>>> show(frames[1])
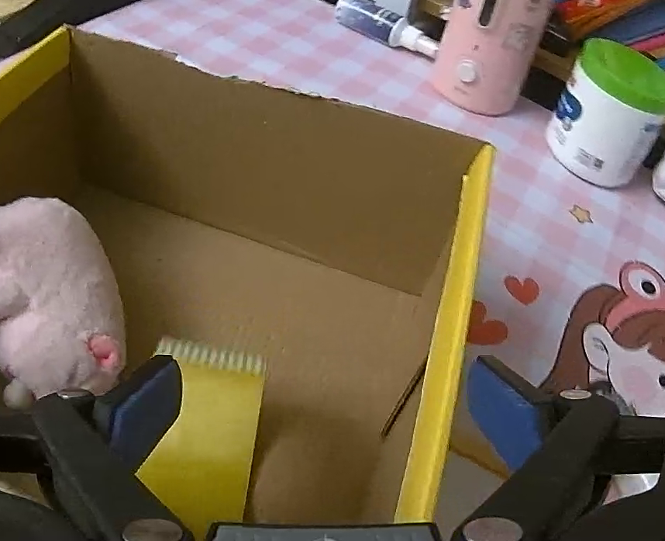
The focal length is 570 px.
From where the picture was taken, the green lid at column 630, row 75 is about 41 cm away.
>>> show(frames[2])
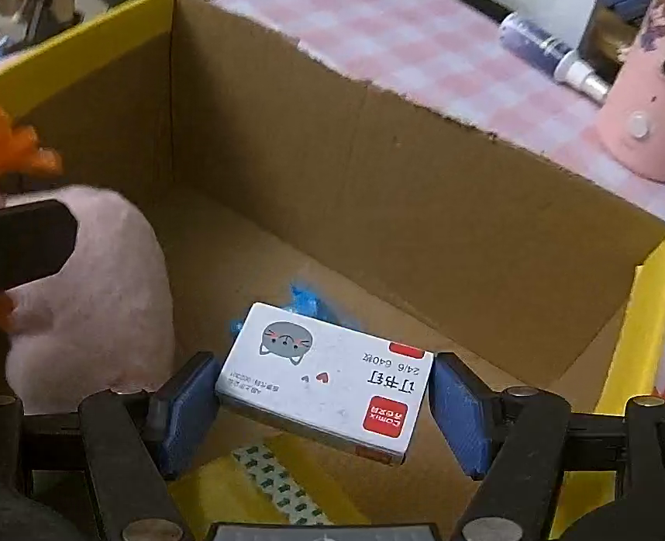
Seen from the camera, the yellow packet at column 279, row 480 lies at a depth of 15 cm.
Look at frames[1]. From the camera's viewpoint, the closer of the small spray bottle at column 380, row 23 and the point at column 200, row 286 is the point at column 200, row 286.
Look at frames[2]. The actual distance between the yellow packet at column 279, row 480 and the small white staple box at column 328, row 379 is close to 4 cm.
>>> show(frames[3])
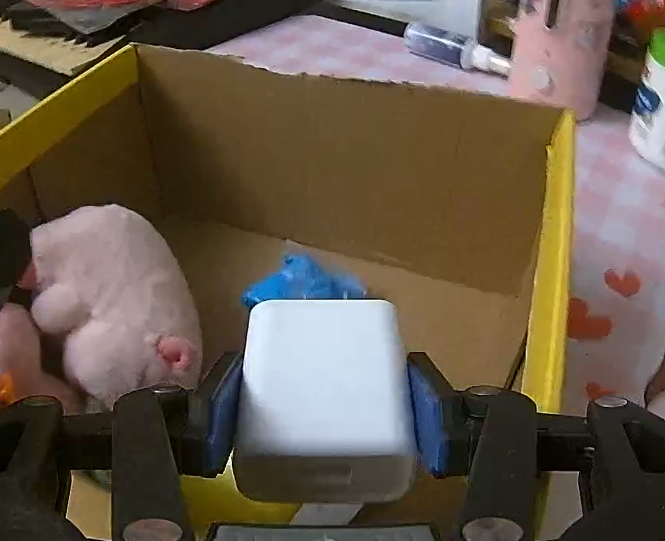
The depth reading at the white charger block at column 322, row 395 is 12 cm.
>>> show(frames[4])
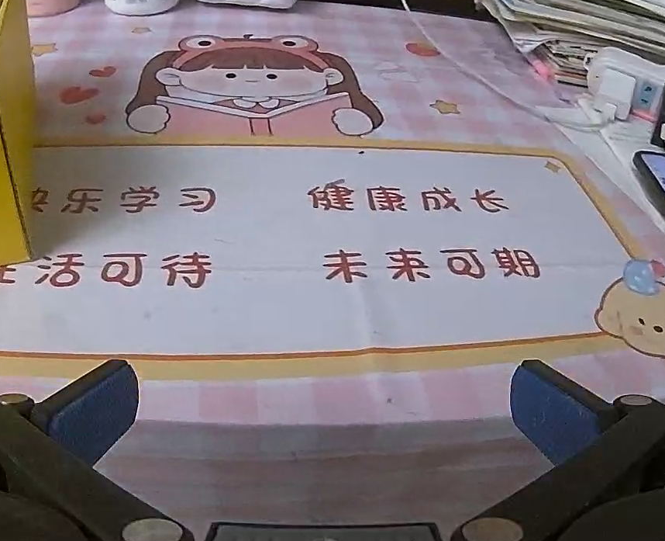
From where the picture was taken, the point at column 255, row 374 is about 27 cm away.
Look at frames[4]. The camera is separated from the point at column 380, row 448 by 27 cm.
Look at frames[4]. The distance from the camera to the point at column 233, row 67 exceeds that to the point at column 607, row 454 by 44 cm.
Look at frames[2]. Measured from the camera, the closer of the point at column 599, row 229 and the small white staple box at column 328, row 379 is the small white staple box at column 328, row 379.
